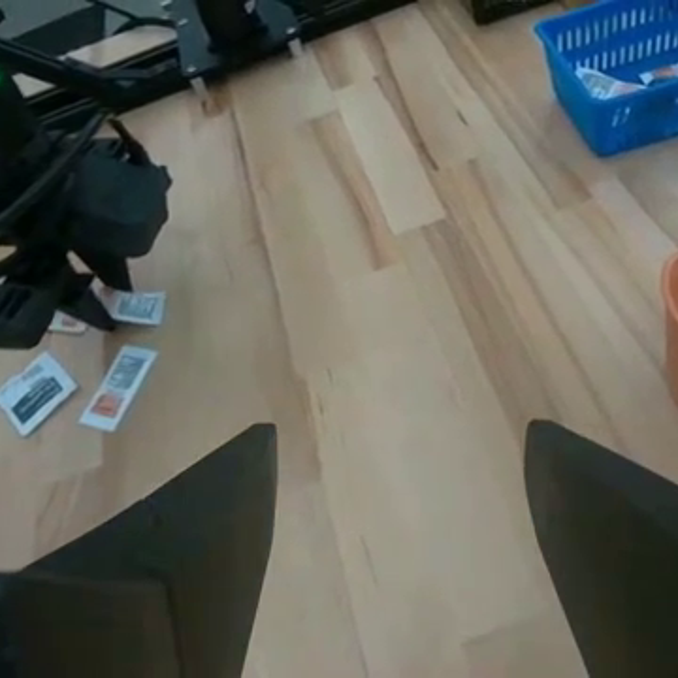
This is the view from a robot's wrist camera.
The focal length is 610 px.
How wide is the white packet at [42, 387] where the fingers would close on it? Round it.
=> 5 centimetres.
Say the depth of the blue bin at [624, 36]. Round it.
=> 47 centimetres.
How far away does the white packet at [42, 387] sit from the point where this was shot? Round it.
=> 45 centimetres.
